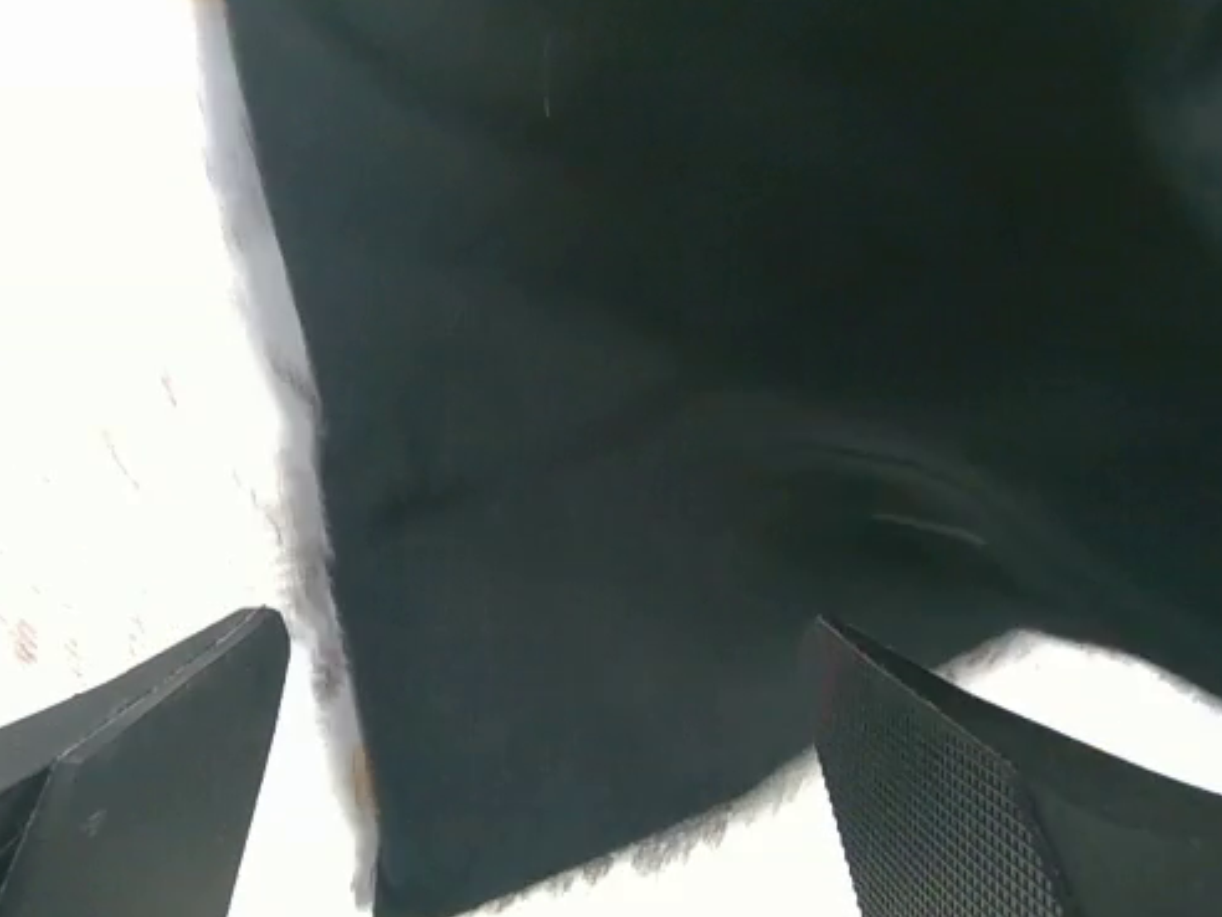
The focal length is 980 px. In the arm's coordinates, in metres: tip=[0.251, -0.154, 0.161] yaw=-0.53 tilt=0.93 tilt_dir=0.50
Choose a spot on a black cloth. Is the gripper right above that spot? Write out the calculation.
Black cloth: pixel (694, 391)
Spot straight below the gripper: (250, 527)
Error right in the picture ≈ 0.120 m
Error up in the picture ≈ 0.037 m
Picture right, in the arm's axes = (cos(yaw), sin(yaw)) = (cos(-0.53), sin(-0.53)) = (0.863, -0.506)
Picture up, in the arm's axes = (-sin(yaw), cos(yaw)) = (0.506, 0.863)
Move = error right × picture right + error up × picture up = 0.120 × (0.863, -0.506) + 0.037 × (0.506, 0.863) = (0.122, -0.029) m
Goal = tip + move = (0.251, -0.154) + (0.122, -0.029) = (0.373, -0.183) m
Distance to move = √(0.122² + (-0.029)²) = 0.125 m
Lined up (within 0.02 m)? 0.125 ≥ 0.02, so no
